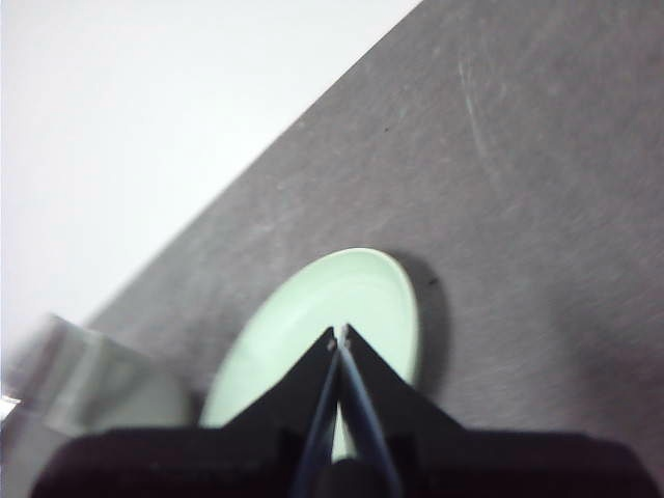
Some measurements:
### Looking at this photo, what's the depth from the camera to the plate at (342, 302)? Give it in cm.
about 35 centimeters

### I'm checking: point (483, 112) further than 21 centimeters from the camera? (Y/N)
Y

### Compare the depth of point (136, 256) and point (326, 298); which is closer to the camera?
point (326, 298)

